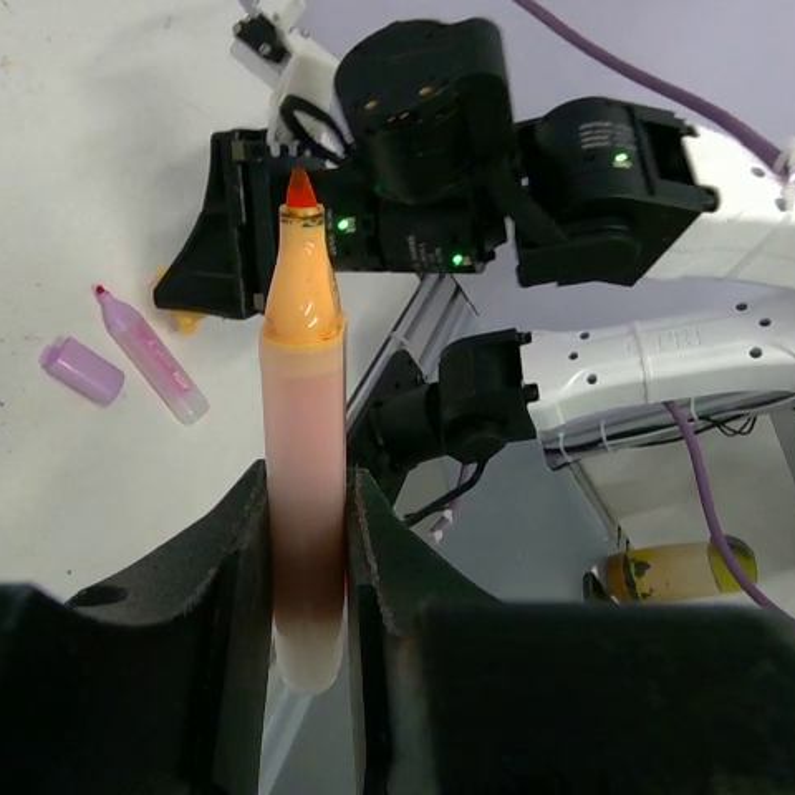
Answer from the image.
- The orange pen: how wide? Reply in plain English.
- I'd say 14 mm.
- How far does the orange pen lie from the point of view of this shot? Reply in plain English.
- Estimated at 103 mm.
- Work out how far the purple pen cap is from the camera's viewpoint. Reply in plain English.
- About 362 mm from the camera.
